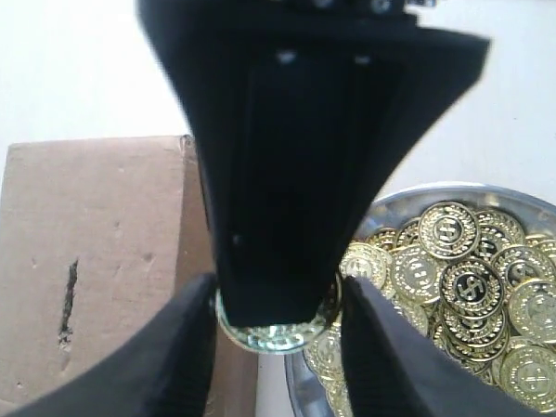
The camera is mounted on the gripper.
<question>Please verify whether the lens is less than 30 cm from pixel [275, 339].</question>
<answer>Yep</answer>
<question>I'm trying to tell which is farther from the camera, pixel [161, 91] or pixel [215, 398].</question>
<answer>Pixel [161, 91]</answer>
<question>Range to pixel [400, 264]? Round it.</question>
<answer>28 cm</answer>
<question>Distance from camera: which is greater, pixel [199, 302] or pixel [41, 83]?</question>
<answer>Pixel [41, 83]</answer>
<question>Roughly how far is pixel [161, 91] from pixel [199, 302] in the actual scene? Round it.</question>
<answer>31 cm</answer>
